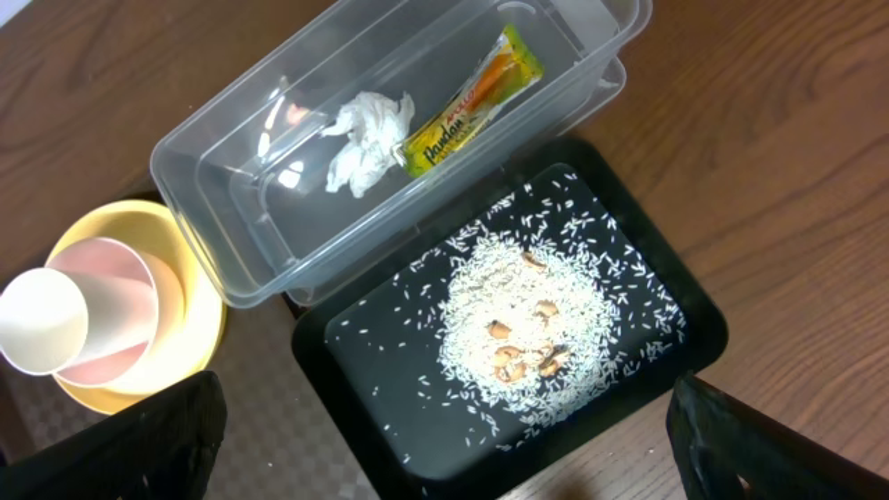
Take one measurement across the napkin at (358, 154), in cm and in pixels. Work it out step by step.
True size ≈ 7.6 cm
Opposite edges: (349, 188), (376, 93)
Apparent size = sqrt((376 - 349)^2 + (188 - 93)^2) = 99 px
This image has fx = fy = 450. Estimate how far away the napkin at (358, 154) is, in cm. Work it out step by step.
Distance from the camera = focal length * true size / apparent size = 450 * 7.6 / 99 = 34.5 cm
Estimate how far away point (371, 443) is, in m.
0.36
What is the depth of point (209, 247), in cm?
29.8
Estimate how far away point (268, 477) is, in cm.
37.5
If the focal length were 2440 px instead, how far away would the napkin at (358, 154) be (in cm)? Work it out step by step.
Distance from the camera = focal length * true size / apparent size = 2440 * 7.6 / 99 = 187.3 cm
